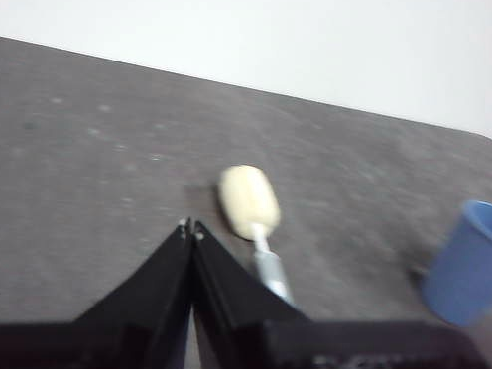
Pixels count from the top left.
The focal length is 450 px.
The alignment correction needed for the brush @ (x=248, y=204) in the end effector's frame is 6cm to the right and 14cm down.
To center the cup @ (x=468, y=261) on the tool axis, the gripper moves 26cm to the right and 18cm down.
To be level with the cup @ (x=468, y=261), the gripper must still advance 24cm.
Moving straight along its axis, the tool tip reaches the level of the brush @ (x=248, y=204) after 28cm.
